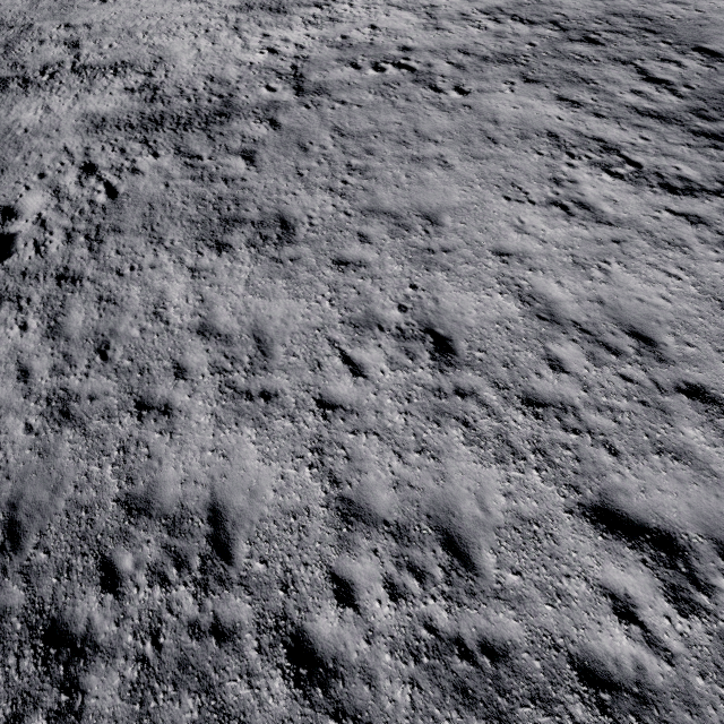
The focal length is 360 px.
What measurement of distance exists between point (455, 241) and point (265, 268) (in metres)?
5.14

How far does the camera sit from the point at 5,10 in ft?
82.5

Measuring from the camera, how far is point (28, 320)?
387 inches

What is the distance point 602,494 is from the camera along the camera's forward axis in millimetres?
6074

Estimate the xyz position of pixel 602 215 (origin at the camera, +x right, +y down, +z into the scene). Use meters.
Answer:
(6.26, -3.82, 9.43)

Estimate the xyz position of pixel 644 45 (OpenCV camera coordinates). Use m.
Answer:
(10.53, -11.80, 13.51)

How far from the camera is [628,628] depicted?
5156 mm

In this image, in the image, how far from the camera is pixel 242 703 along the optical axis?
5.19 metres

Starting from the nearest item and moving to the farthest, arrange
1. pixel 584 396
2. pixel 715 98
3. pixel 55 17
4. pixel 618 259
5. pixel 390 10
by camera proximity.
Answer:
pixel 584 396, pixel 618 259, pixel 715 98, pixel 390 10, pixel 55 17

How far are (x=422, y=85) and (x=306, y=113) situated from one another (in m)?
4.60

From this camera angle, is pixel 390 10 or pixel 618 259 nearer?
pixel 618 259

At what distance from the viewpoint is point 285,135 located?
43.2ft

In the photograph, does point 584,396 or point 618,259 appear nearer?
point 584,396

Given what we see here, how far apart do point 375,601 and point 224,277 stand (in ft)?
27.3

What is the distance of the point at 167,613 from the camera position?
19.4 ft

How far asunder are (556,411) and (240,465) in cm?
618

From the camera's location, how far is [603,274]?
8.48 metres

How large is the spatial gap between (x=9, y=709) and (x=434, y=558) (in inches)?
268

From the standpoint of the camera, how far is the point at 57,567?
21.3 feet

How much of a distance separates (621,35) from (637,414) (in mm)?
16320

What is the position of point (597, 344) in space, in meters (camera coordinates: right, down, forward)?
(4.93, -0.37, 7.57)

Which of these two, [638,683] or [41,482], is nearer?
[638,683]

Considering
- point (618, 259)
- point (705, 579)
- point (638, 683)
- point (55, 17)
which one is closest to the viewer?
point (638, 683)
